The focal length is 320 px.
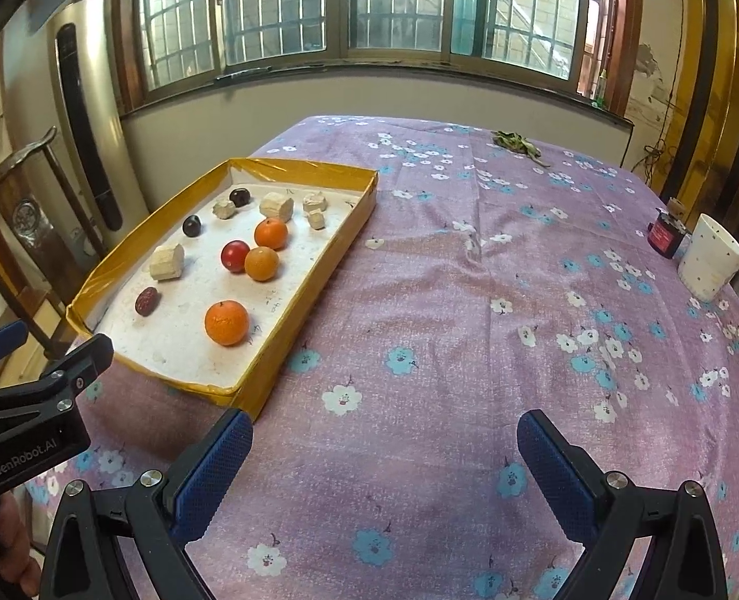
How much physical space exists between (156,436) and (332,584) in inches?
6.15

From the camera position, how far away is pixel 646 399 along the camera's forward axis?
0.187 metres

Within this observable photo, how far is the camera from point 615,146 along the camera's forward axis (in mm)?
1041

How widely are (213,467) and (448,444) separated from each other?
148mm

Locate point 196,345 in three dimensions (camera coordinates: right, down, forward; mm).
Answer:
(-140, 35, 230)

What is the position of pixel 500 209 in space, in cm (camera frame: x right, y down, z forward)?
(16.9, -11.9, 37.8)

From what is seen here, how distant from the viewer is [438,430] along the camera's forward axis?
0.618ft

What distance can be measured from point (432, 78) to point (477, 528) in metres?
1.431

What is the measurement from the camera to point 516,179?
464mm

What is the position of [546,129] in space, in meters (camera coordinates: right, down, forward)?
(0.768, -0.769, 1.106)

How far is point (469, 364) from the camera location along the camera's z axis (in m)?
0.223

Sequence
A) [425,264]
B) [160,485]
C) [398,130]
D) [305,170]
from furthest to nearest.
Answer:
[398,130], [305,170], [425,264], [160,485]

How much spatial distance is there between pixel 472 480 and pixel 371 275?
0.192 metres

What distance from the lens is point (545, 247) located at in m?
0.325

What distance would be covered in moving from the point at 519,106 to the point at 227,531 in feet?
5.010

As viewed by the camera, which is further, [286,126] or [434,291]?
[286,126]

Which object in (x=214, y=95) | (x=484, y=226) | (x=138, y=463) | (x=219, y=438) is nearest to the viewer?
(x=219, y=438)

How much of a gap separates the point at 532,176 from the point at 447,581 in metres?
0.573

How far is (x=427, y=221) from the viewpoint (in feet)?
1.160

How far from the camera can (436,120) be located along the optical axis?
1.207m

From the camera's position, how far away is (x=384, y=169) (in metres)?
0.462
